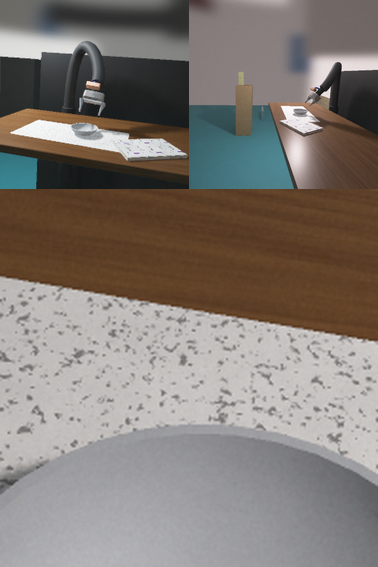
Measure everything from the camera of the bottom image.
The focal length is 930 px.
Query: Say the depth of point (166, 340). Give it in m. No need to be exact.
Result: 0.28 metres
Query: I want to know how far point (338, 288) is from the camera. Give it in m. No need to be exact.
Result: 0.30 metres
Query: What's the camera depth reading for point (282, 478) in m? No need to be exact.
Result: 0.22 metres
